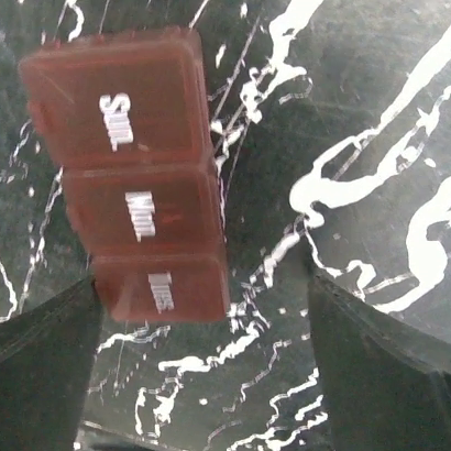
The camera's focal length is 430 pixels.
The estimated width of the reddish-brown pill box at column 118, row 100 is 4.0 cm.
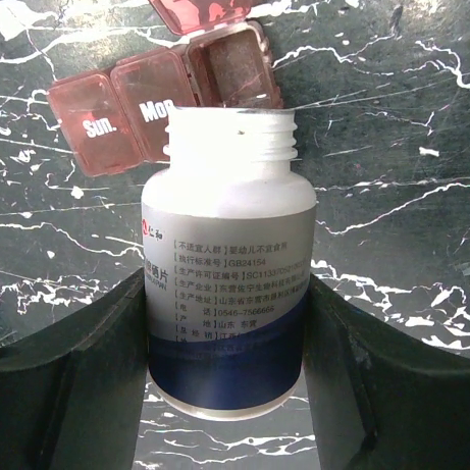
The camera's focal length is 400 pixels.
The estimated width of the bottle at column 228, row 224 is 4.5 cm.
